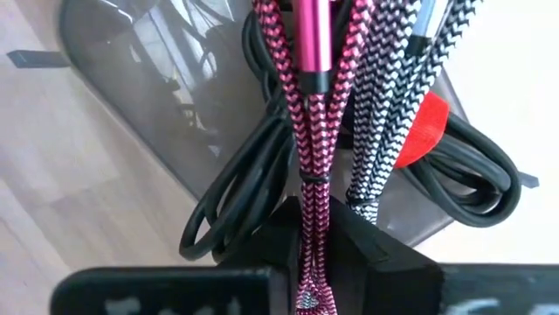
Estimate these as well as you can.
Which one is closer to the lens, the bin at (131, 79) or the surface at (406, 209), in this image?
Going with the bin at (131, 79).
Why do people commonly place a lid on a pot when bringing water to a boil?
A lid traps heat, so the water boils sooner.
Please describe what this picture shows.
A dark gripper is positioned at a pink and black braided cable, with a black and white braided cable, coiled black cables and a red object in and around a grey container.
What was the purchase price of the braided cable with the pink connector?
The photo cannot show that.
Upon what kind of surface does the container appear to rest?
A light, wood-look surface.
